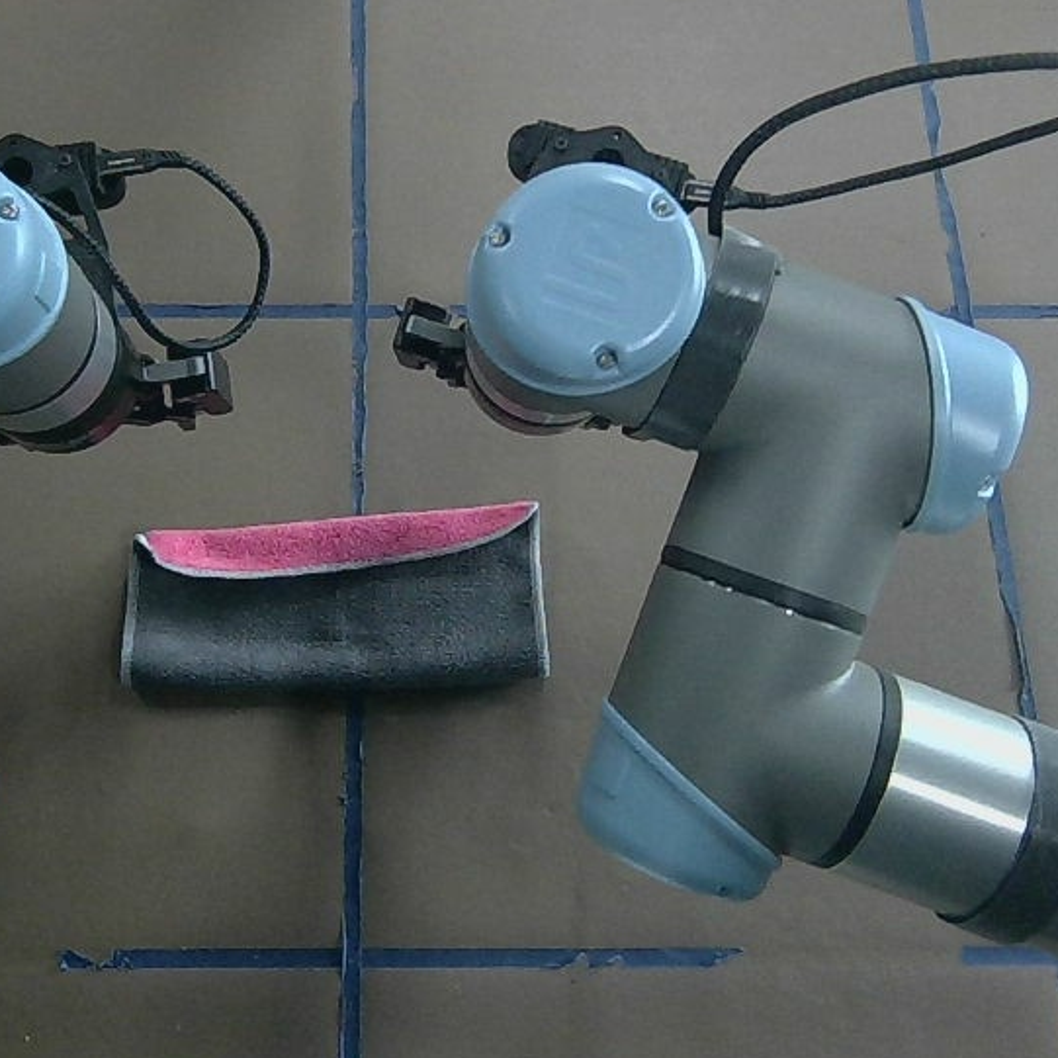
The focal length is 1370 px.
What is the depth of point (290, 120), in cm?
94.6
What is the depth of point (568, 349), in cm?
44.4
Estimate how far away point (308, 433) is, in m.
0.865
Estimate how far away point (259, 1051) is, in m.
0.739
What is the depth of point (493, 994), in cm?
74.6
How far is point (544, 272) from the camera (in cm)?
44.5
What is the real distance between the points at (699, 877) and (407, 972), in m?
0.337
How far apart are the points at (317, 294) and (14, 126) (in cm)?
24.8
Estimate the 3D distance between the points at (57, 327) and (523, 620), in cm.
39.0
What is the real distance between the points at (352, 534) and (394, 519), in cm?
2.6
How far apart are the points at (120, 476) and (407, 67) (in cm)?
36.0
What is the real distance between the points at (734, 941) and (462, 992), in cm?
15.5
